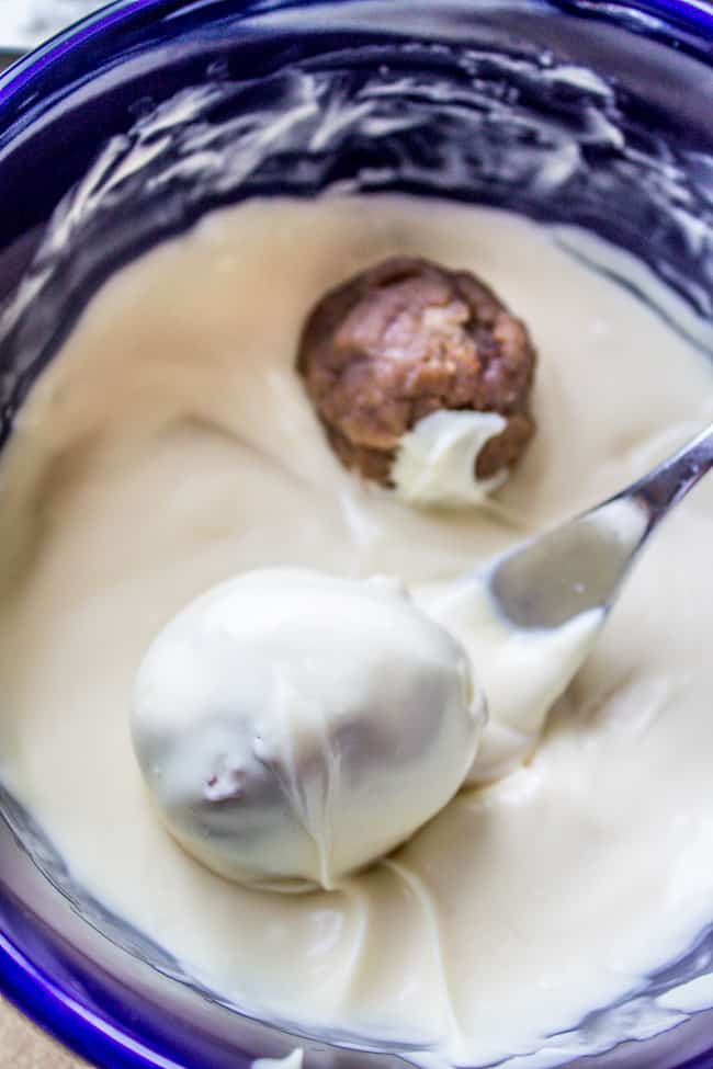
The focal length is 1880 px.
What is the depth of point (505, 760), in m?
0.219
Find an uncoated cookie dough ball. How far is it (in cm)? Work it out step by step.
Position in the image: (420, 377)
Edge pixels: (346, 283), (499, 482)
Size in the image = √((499 - 346)² + (482 - 283)²) = 251 px
True size ≈ 3.0 cm
Distance from the camera = focal length × true size / size in the image = 1880 × 3.0 / 251 = 22.5 cm
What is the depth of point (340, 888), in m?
0.211
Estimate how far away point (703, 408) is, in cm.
23.6
